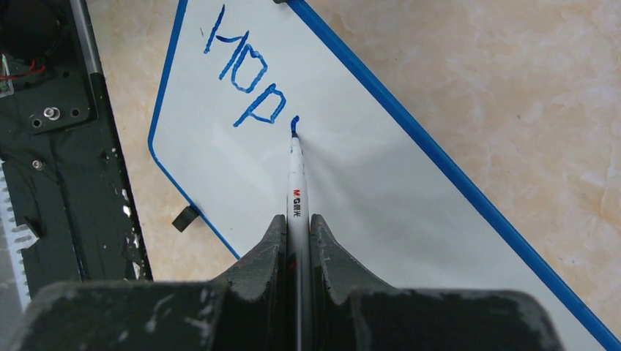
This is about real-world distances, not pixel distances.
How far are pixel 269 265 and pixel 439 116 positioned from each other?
28.3 centimetres

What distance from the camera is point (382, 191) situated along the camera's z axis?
0.164 metres

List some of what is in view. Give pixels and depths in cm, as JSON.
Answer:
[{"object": "white marker", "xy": [295, 168], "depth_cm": 15.6}, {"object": "whiteboard", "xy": [396, 198], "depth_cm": 16.1}]

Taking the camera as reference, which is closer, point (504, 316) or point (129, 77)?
point (504, 316)

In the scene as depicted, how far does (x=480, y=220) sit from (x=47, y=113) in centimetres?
38.7

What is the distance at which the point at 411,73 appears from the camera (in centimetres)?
31.8

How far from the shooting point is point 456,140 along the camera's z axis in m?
0.314

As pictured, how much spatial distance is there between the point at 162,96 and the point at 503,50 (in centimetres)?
32.5

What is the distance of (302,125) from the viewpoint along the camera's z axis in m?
0.175

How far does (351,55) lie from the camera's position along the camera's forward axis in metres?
0.141

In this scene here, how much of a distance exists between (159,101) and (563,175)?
1.252 feet

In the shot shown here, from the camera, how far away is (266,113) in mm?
188

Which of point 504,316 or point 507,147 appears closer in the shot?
point 504,316

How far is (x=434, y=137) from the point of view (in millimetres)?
315

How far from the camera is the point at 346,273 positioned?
8.0 centimetres

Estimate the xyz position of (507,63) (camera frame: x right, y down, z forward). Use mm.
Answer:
(199, -116, 316)

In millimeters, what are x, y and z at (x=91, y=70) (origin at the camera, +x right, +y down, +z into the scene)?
(-226, -111, 322)

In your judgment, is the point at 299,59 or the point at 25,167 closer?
the point at 299,59
